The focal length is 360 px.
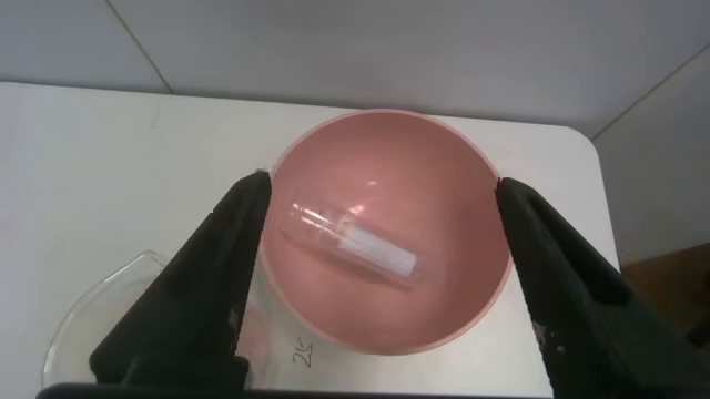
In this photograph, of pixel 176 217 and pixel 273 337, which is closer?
pixel 273 337

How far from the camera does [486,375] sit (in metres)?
0.246

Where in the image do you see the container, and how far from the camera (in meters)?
(100, 305), 0.166 meters

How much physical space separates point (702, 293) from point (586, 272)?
2.959ft

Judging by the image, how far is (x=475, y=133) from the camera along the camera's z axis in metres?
0.316

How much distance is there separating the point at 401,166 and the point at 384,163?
0.012m

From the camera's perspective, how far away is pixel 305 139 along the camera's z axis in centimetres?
23.0

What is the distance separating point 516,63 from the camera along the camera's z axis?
0.854 feet

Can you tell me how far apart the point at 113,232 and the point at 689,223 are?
0.730 m

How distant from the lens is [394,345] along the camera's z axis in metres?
0.191

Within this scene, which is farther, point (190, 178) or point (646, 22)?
point (190, 178)

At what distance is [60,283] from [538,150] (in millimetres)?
395

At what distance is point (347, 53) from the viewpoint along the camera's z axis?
26.6 centimetres

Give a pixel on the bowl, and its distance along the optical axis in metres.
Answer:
(443,166), 0.249 metres

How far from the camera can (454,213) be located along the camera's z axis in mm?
255

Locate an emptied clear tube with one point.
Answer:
(353,241)

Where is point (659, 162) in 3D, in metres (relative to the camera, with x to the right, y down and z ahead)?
(0.317, -0.042, 0.368)

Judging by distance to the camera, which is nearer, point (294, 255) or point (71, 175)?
point (294, 255)

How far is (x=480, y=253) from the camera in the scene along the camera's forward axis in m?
0.227

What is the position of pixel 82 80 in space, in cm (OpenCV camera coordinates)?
(-24.4, -11.1, 32.2)
